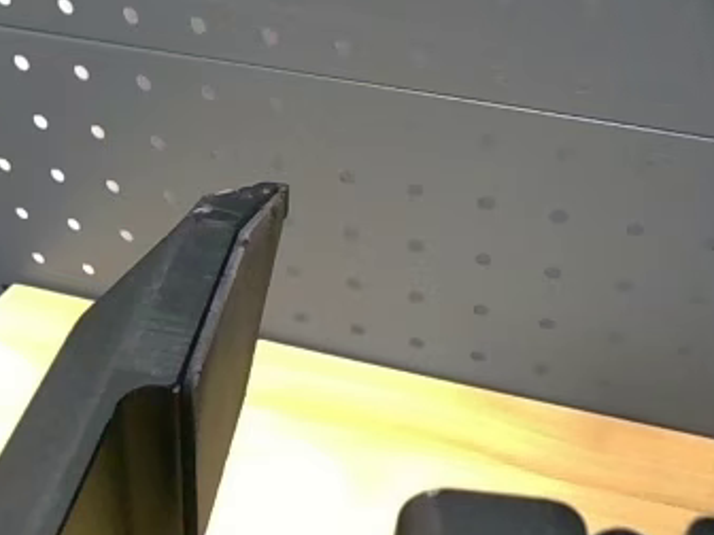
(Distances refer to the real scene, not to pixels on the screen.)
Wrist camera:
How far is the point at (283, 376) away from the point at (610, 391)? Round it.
12 centimeters

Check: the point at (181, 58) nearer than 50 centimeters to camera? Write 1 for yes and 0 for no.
1

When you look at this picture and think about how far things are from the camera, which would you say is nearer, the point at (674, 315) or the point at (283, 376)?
the point at (674, 315)

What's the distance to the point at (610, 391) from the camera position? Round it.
30 centimeters

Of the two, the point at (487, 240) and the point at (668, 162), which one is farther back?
the point at (487, 240)

